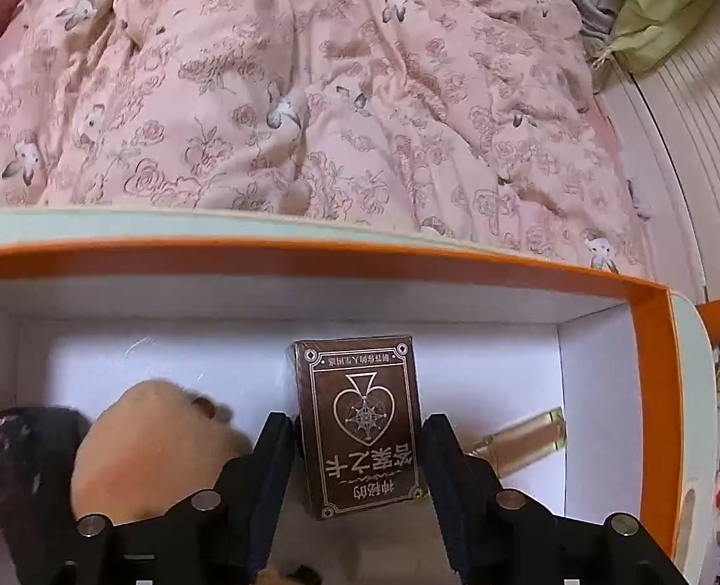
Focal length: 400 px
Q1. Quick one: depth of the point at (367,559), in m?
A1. 0.121 metres

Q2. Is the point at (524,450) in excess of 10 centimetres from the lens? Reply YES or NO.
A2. YES

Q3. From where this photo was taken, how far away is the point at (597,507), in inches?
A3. 5.1 inches

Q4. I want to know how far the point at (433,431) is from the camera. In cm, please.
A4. 10.3 centimetres

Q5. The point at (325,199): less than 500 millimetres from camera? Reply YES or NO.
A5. YES

